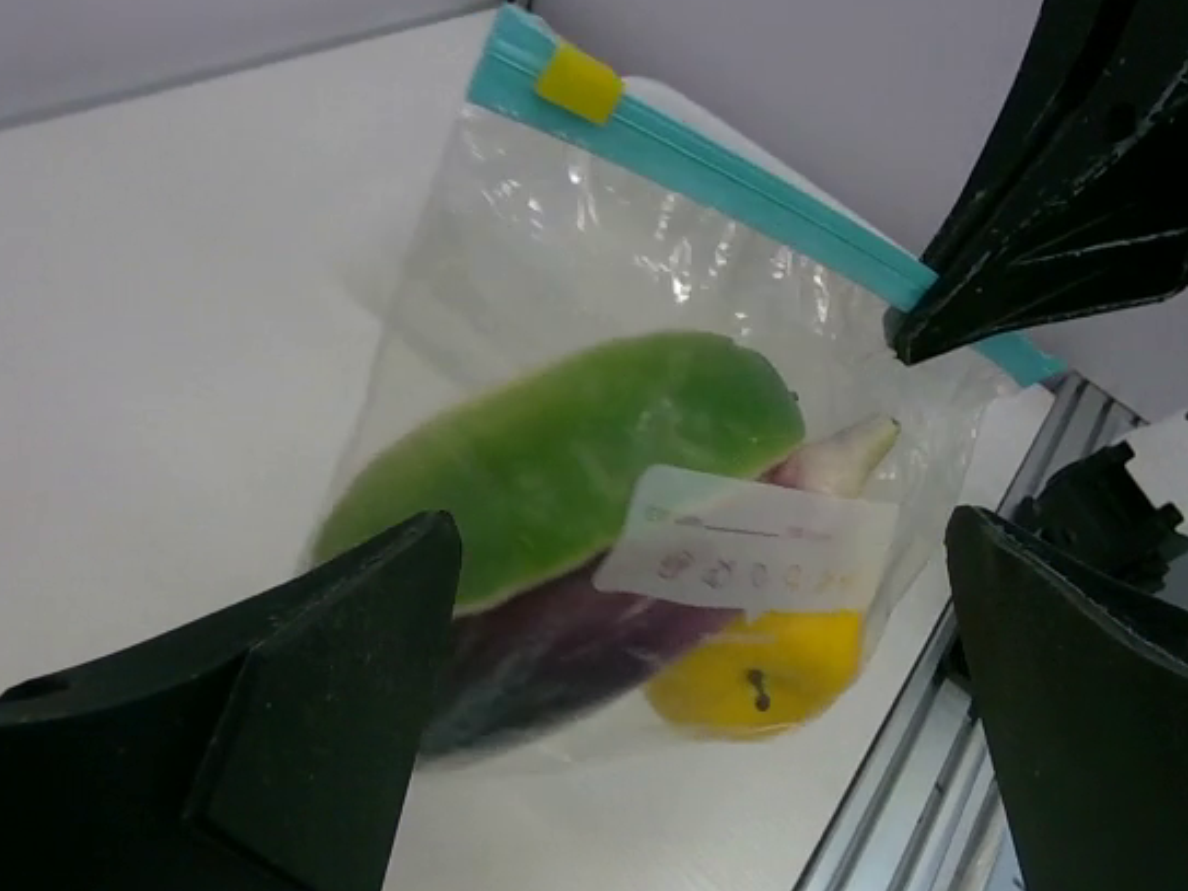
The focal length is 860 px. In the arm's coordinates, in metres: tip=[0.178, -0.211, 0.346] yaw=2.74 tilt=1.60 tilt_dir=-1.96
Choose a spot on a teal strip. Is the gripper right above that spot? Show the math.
Teal strip: pixel (642, 136)
Spot straight below the gripper: (599, 703)
Offset right in the picture: about -0.023 m (measured parallel to the ground, though from here the point appears right of the landing spot)
Offset up in the picture: about 0.064 m
Picture right, in the arm's axes = (cos(yaw), sin(yaw)) = (cos(2.74), sin(2.74)) = (-0.920, 0.391)
Picture up, in the arm's axes = (-sin(yaw), cos(yaw)) = (-0.391, -0.920)
Move = offset right * picture right + offset up * picture up = -0.023 * (-0.920, 0.391) + 0.064 * (-0.391, -0.920) = (-0.004, -0.068) m
New position = tip + move = (0.178, -0.211) + (-0.004, -0.068) = (0.174, -0.279) m
Length of the move = sqrt((-0.004)^2 + (-0.068)^2) = 0.068 m
Lined up (within 0.02 m)? 0.068 >= 0.02, so no
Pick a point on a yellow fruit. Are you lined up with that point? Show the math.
Yellow fruit: pixel (766, 673)
Spot straight below the gripper: (599, 703)
Offset right in the picture: about 0.052 m
Offset up in the picture: about 0.025 m
Picture right, in the arm's axes = (cos(yaw), sin(yaw)) = (cos(2.74), sin(2.74)) = (-0.920, 0.391)
Picture up, in the arm's axes = (-sin(yaw), cos(yaw)) = (-0.391, -0.920)
Move = offset right * picture right + offset up * picture up = 0.052 * (-0.920, 0.391) + 0.025 * (-0.391, -0.920) = (-0.058, -0.003) m
New position = tip + move = (0.178, -0.211) + (-0.058, -0.003) = (0.120, -0.214) m
Length of the move = sqrt((-0.058)^2 + (-0.003)^2) = 0.058 m
Lined up (within 0.02 m)? 0.058 >= 0.02, so no
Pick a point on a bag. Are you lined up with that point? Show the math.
Bag: pixel (694, 473)
Spot straight below the gripper: (599, 703)
Offset right in the picture: about 0.007 m
Offset up in the picture: about 0.032 m
Picture right, in the arm's axes = (cos(yaw), sin(yaw)) = (cos(2.74), sin(2.74)) = (-0.920, 0.391)
Picture up, in the arm's axes = (-sin(yaw), cos(yaw)) = (-0.391, -0.920)
Move = offset right * picture right + offset up * picture up = 0.007 * (-0.920, 0.391) + 0.032 * (-0.391, -0.920) = (-0.019, -0.027) m
New position = tip + move = (0.178, -0.211) + (-0.019, -0.027) = (0.159, -0.238) m
Length of the move = sqrt((-0.019)^2 + (-0.027)^2) = 0.033 m
Lined up (within 0.02 m)? 0.033 >= 0.02, so no
